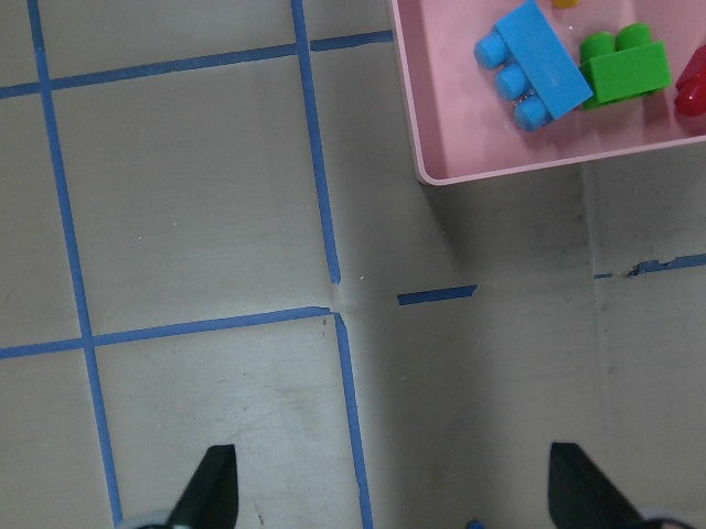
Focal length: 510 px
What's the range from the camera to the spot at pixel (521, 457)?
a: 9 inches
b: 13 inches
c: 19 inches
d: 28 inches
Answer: c
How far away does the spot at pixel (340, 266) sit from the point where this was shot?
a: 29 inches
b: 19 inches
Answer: b
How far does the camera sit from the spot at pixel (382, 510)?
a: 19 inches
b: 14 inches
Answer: a
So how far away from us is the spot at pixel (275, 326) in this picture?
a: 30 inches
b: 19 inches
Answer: b
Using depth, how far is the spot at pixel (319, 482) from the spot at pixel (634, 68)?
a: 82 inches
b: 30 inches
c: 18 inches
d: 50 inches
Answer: c
